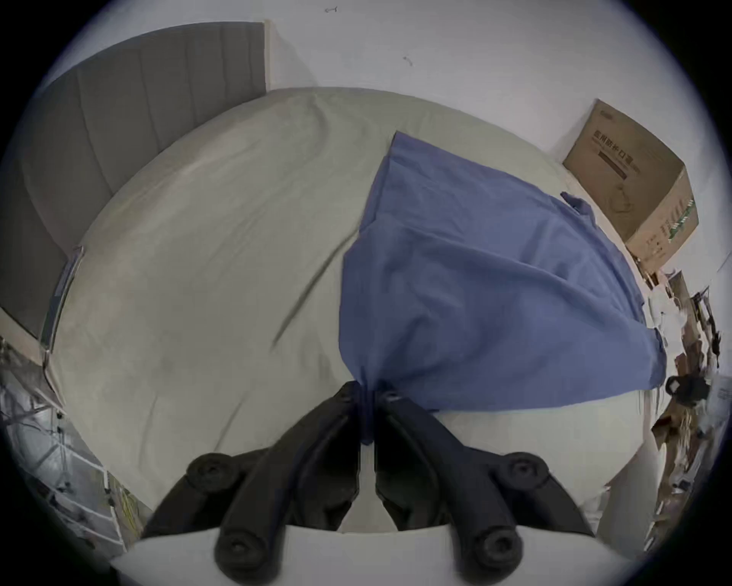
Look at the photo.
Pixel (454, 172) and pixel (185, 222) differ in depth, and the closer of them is pixel (185, 222).
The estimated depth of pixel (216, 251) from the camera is 0.15 m.
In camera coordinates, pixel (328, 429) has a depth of 0.07 m.
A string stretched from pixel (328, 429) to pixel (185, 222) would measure 0.23 m.
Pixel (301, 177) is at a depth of 0.21 m.
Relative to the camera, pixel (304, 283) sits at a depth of 0.15 m.
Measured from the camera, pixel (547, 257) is 0.23 m away.
